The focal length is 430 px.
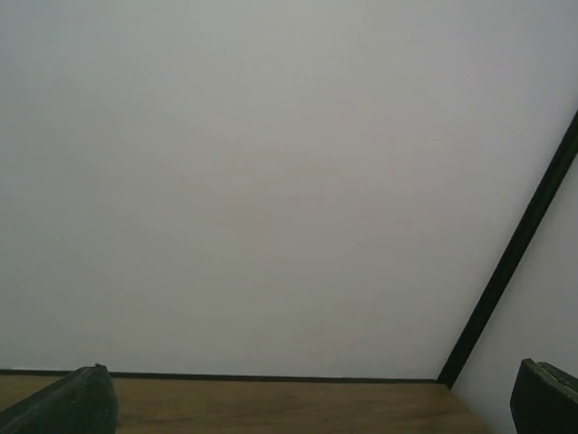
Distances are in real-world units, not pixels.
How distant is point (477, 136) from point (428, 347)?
0.489 metres

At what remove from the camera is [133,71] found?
1.817 feet

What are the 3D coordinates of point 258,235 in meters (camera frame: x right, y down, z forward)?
(-0.049, 0.030, 0.702)

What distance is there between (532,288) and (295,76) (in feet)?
2.261

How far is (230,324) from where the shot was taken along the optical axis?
2.441 ft

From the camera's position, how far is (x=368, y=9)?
0.635 metres

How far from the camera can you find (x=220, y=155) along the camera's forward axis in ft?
2.079

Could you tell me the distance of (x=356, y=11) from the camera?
2.064ft

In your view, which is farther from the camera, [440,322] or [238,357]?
[440,322]

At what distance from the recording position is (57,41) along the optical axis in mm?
515

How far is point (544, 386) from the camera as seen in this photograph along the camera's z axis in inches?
3.11

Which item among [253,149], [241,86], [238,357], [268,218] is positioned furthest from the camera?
[238,357]

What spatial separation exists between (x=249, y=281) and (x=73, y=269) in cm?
26.4

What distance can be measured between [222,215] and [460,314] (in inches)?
24.87

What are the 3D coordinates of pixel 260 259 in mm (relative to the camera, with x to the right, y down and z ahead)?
(-47, 71, 721)

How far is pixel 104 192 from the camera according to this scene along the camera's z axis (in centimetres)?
59.3

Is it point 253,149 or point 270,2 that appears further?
point 253,149

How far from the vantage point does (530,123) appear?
2.753 feet

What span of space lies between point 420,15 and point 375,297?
0.510 metres

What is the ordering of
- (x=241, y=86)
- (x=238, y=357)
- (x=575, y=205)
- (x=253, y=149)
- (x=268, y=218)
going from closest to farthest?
(x=241, y=86)
(x=253, y=149)
(x=268, y=218)
(x=238, y=357)
(x=575, y=205)

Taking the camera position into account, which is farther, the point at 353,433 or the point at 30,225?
the point at 353,433

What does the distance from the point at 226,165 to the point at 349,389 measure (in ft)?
1.663

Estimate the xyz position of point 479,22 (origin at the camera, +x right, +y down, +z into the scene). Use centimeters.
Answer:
(31.9, -32.5, 71.3)
